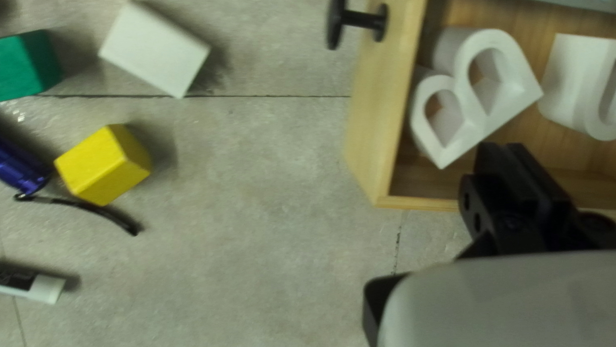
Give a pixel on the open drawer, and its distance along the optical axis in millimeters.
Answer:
[373, 122], 196 millimeters

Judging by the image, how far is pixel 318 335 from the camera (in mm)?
403

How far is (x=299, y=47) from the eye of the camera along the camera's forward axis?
30.0 centimetres

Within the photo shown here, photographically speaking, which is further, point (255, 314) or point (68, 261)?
point (255, 314)

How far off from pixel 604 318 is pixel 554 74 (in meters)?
0.21

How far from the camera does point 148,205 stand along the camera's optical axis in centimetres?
32.3

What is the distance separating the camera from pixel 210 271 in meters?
0.35

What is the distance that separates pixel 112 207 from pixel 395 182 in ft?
0.71

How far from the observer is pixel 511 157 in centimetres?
13.8

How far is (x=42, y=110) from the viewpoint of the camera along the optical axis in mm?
284

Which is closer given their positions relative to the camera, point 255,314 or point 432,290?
point 432,290

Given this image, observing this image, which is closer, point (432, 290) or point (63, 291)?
point (432, 290)

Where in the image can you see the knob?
(355, 14)

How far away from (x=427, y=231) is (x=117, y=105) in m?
0.27

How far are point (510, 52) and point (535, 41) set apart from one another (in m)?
0.06

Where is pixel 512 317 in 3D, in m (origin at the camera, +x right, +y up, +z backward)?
(0.034, -0.024, -0.069)

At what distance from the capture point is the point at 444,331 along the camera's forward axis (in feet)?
0.23

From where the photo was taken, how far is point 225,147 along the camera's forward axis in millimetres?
317

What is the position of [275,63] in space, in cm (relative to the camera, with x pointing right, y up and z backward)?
(-2.3, 7.8, -30.0)
